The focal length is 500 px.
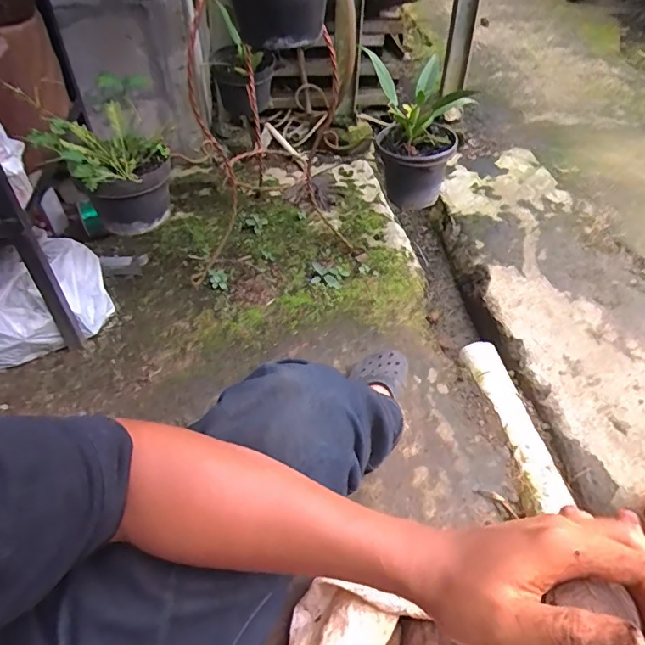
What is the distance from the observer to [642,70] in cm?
220.8

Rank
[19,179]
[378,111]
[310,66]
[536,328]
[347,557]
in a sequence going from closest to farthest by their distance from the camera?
[347,557]
[19,179]
[536,328]
[310,66]
[378,111]

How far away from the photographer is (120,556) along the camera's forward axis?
1.219 ft

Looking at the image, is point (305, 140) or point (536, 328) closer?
point (536, 328)

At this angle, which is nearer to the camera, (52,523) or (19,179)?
(52,523)

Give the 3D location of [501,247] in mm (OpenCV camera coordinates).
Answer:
(480, -201, 1332)

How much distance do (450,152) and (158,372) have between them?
0.76 meters

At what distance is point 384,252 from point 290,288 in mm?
283

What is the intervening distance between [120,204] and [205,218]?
584 millimetres

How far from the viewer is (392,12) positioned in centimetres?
185.6

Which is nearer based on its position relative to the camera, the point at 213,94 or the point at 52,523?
the point at 52,523

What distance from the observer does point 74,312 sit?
1051mm

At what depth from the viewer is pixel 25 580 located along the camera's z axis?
27.5 cm

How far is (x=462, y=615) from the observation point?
283 millimetres

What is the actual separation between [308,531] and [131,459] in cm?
12.9

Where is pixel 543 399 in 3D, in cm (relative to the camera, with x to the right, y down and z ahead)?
(44.8, 15.5, 100.9)

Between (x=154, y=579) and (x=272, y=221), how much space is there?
119.9cm

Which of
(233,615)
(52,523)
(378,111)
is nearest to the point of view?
(52,523)

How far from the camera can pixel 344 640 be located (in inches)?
24.48

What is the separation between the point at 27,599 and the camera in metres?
0.29

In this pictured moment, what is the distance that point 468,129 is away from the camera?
71.36 inches

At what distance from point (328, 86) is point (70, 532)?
1734 mm

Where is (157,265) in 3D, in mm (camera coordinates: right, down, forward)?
(-437, -152, 1320)
